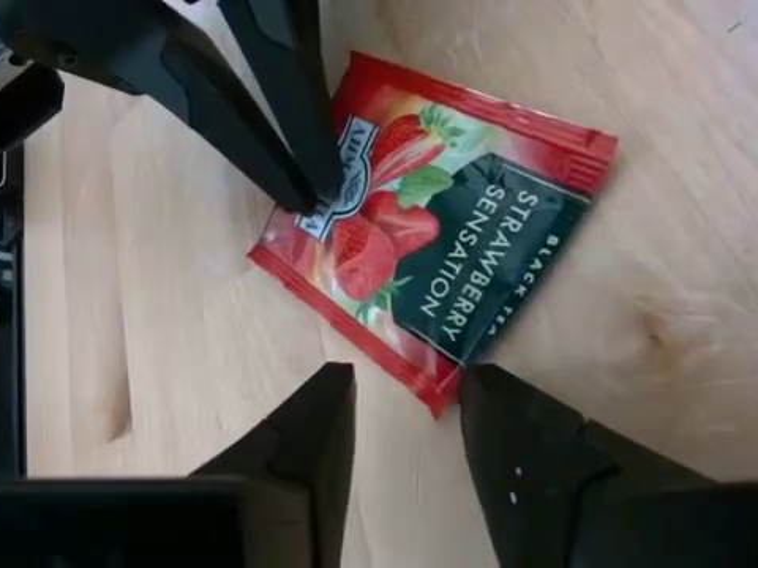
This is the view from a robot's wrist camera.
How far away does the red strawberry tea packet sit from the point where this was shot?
0.113 meters
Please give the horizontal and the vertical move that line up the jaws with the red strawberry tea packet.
right by 0.002 meters, then up by 0.021 meters
